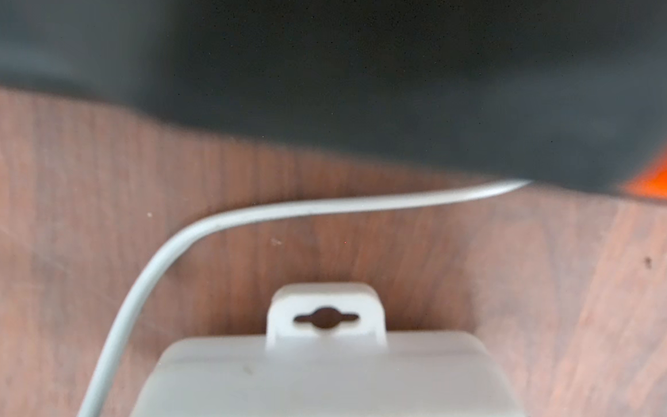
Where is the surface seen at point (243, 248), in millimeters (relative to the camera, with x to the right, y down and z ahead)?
(-21, 9, 92)

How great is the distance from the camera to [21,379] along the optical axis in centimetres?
10.7

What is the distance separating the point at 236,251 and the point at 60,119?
0.149ft

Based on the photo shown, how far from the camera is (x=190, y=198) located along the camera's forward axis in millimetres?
87

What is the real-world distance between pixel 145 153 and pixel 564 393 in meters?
0.123

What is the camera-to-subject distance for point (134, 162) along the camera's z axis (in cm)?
8.4

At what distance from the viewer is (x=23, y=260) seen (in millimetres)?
93

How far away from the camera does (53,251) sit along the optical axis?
0.093 m

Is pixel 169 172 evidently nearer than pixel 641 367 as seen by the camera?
Yes

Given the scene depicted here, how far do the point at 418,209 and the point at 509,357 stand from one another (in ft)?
0.158

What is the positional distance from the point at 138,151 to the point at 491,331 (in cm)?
9.4

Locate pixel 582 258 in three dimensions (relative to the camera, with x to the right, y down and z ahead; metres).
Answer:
(0.060, 0.011, 0.093)

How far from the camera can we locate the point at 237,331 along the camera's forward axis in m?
0.101

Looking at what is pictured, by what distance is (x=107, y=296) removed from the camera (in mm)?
97

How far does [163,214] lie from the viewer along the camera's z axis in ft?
0.291

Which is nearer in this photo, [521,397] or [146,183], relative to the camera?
[146,183]

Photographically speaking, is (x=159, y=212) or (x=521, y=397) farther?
(x=521, y=397)

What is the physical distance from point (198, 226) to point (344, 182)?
0.035 meters

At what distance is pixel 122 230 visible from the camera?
9.0 centimetres

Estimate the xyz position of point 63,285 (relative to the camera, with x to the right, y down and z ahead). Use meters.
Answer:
(-0.066, 0.017, 0.096)
